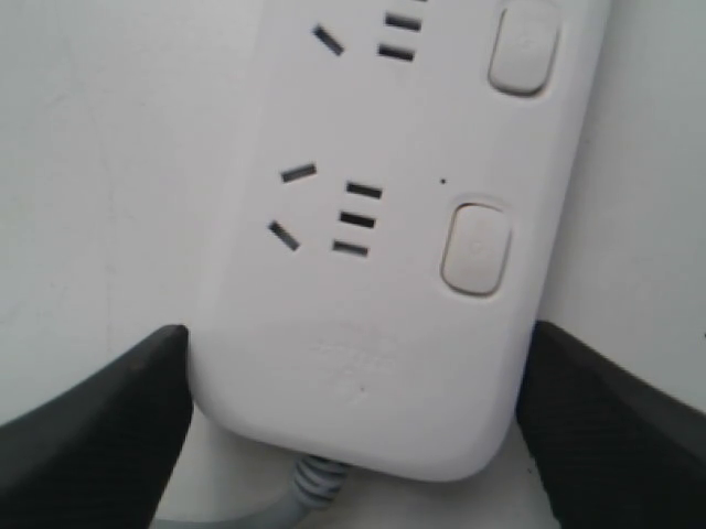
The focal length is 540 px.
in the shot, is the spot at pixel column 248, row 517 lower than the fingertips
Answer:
yes
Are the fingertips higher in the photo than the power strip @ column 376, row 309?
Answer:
no
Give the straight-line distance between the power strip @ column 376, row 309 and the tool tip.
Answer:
2.1 centimeters
